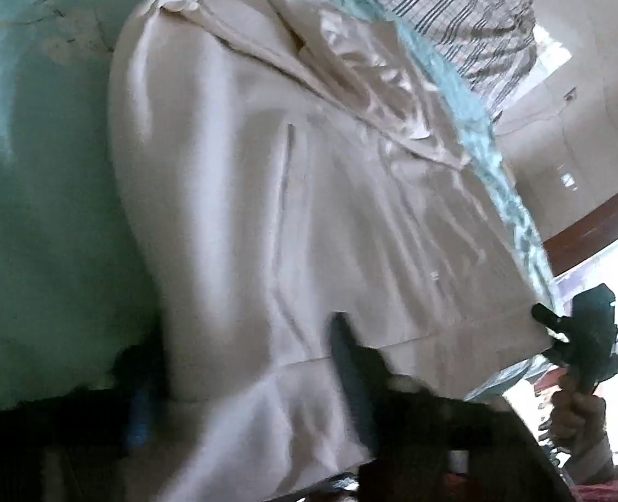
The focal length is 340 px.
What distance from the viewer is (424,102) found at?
45.0 centimetres

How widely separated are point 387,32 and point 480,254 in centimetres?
35.6

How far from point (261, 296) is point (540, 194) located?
226.3 cm

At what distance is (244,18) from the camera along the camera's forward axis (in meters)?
0.248

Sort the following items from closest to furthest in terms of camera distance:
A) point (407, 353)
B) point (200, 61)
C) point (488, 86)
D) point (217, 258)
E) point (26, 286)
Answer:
point (26, 286), point (217, 258), point (200, 61), point (407, 353), point (488, 86)

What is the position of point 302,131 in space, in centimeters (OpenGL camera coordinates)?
(-0.3, 8.5, -23.3)

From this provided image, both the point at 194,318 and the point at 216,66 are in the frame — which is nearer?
the point at 194,318

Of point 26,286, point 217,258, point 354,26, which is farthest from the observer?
point 354,26

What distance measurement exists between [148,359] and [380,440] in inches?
2.64

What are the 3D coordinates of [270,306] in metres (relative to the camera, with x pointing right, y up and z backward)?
(-0.016, -0.024, -0.143)

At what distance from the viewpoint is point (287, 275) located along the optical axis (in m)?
0.162

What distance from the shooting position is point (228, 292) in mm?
130

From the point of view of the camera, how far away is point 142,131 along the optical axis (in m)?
0.127

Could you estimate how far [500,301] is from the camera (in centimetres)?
33.6

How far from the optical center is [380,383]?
0.273 feet

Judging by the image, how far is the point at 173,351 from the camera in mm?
106

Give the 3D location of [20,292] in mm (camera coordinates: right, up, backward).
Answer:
(-93, -15, -80)

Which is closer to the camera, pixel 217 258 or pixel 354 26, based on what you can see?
pixel 217 258

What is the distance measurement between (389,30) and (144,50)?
439 mm

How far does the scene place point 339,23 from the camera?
321mm

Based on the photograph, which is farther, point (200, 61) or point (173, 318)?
point (200, 61)

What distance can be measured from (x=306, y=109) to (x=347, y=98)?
71mm

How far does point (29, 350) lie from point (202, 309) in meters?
0.064
